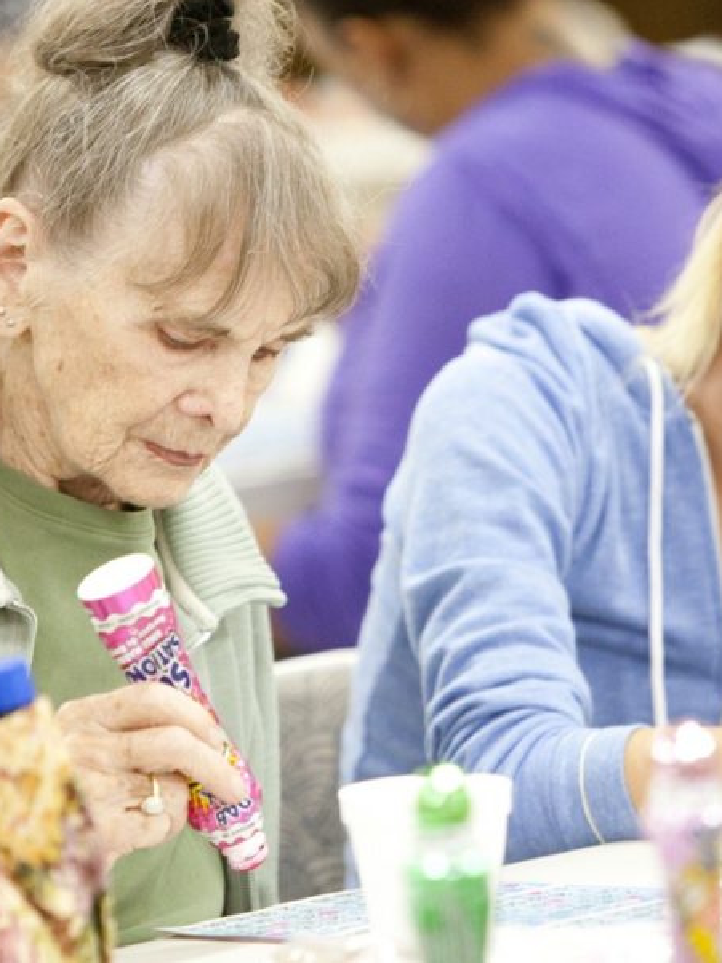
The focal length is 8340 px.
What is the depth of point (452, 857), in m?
3.570
